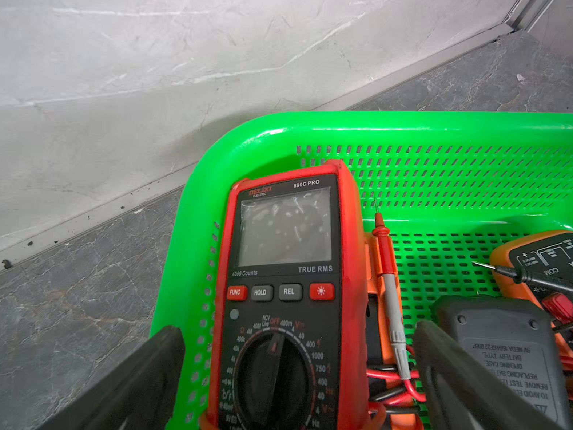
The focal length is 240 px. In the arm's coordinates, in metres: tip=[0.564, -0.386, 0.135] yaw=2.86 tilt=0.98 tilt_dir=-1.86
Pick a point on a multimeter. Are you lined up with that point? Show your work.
Multimeter: pixel (290, 342)
Going straight down, the gripper lands at: (298, 340)
Offset right in the picture ≈ -0.003 m
Offset up in the picture ≈ 0.000 m
Picture right, in the arm's axes = (cos(yaw), sin(yaw)) = (cos(2.86), sin(2.86)) = (-0.961, 0.278)
Picture up, in the arm's axes = (-sin(yaw), cos(yaw)) = (-0.278, -0.961)
Move = offset right * picture right + offset up * picture up = -0.003 * (-0.961, 0.278) + 0.000 * (-0.278, -0.961) = (0.003, -0.001) m
Target = tip + move = (0.564, -0.386) + (0.003, -0.001) = (0.567, -0.387) m
Distance to move = sqrt(0.003^2 + (-0.001)^2) = 0.003 m
Lined up (within 0.02 m)? 0.003 < 0.02, so yes
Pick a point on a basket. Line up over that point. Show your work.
Basket: pixel (472, 180)
Going straight down, the gripper lands at: (298, 340)
Offset right in the picture ≈ 0.141 m
Offset up in the picture ≈ 0.109 m
Picture right, in the arm's axes = (cos(yaw), sin(yaw)) = (cos(2.86), sin(2.86)) = (-0.961, 0.278)
Picture up, in the arm's axes = (-sin(yaw), cos(yaw)) = (-0.278, -0.961)
Move = offset right * picture right + offset up * picture up = 0.141 * (-0.961, 0.278) + 0.109 * (-0.278, -0.961) = (-0.166, -0.066) m
Target = tip + move = (0.564, -0.386) + (-0.166, -0.066) = (0.398, -0.452) m
Distance to move = sqrt((-0.166)^2 + (-0.066)^2) = 0.179 m
Lined up before moving (within 0.02 m)? 0.179 >= 0.02, so no
